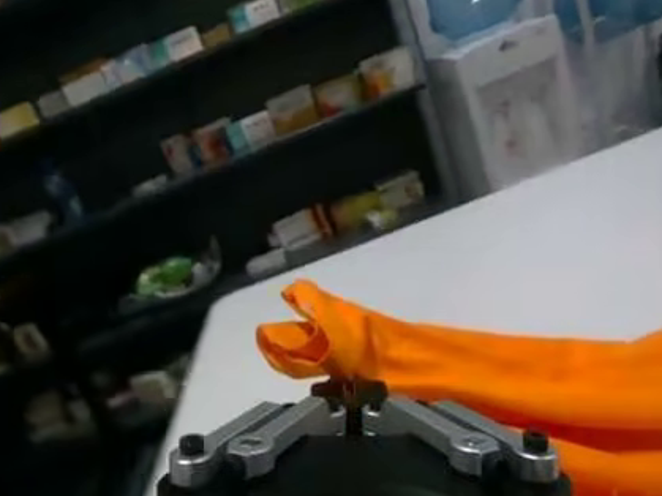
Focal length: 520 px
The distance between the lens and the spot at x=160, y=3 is 1.63 metres.
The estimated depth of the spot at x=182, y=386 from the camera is 1.86 metres.
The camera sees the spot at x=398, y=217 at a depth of 1.67 metres.
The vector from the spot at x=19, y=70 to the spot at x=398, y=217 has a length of 1.31 metres.
